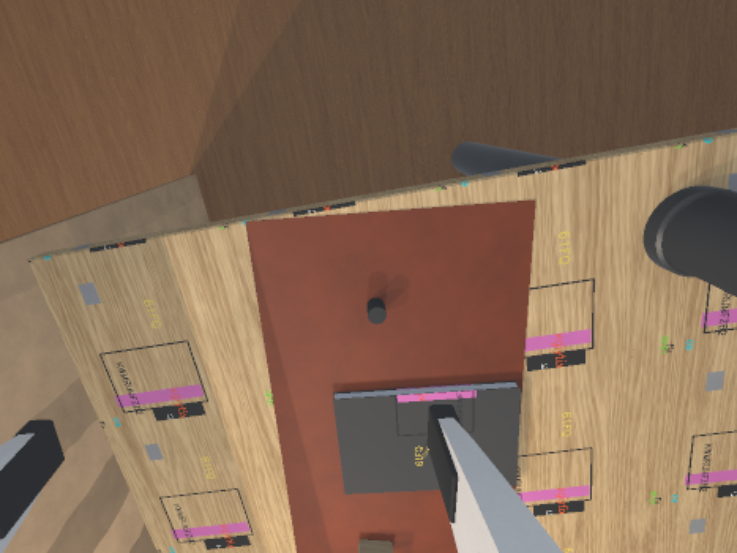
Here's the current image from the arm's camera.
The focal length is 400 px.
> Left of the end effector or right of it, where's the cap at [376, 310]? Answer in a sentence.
Relative to the gripper, the cap at [376, 310] is on the right.
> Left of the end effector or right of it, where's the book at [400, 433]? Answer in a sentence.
The lateral correction needed for the book at [400, 433] is to the right.
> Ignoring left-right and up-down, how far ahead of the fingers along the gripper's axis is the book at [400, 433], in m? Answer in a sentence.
The forward offset of the book at [400, 433] from the gripper's fingertips along the approach axis is 0.301 metres.
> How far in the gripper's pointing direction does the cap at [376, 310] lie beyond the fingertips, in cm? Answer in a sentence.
Depth-wise, along the approach, the cap at [376, 310] lies in front of the fingers by 29.3 centimetres.
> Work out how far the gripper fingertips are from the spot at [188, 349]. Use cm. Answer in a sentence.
The separation between the fingertips and the spot at [188, 349] measures 40.1 centimetres.
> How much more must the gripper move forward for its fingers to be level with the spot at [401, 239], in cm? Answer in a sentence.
Along where the gripper points, the separation between its tips and the spot at [401, 239] is 31.6 centimetres.
